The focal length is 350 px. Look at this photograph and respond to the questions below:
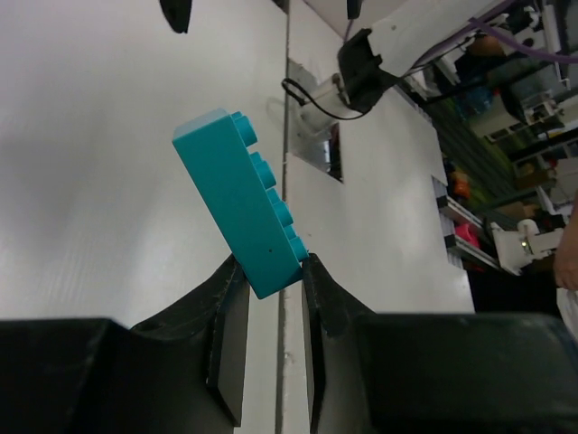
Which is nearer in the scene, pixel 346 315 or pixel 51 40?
pixel 346 315

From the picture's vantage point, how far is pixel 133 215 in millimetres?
334

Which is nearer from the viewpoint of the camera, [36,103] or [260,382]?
[36,103]

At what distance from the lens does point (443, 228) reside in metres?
0.868

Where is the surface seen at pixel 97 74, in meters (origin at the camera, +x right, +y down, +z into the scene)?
(-0.198, -0.145, 0.356)

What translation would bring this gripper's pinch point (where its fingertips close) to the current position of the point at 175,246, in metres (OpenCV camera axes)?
(-0.111, 0.011, 0.206)

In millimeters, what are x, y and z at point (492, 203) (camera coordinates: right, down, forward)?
(1806, -122, 3169)

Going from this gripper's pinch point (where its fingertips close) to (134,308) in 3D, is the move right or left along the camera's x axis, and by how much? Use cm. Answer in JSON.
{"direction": "left", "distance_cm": 13.1}

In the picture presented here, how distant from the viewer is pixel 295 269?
131 millimetres

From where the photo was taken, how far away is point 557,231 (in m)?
0.950

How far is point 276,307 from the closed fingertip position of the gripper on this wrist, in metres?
0.285

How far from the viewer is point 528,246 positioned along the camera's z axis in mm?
989

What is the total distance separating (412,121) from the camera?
96.5 cm

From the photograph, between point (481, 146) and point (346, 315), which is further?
point (481, 146)

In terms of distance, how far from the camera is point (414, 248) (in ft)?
2.342

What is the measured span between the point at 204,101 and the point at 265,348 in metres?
0.309

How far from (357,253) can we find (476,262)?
51.5 cm

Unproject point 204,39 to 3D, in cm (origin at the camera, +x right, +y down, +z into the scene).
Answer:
(-12.2, -24.8, 48.9)

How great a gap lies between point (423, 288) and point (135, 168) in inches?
22.13

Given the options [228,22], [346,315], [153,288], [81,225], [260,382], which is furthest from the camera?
[228,22]

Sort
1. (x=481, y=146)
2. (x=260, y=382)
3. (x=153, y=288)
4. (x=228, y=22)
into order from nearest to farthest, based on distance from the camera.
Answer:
(x=153, y=288) < (x=260, y=382) < (x=228, y=22) < (x=481, y=146)

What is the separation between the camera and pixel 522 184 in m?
4.395

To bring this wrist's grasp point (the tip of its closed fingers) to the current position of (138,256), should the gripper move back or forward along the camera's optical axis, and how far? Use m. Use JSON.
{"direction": "forward", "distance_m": 0.176}

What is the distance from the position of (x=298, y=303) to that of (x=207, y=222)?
15.2cm

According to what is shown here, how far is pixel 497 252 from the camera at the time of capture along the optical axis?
39.75 inches

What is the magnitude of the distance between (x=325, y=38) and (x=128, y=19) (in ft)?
1.489
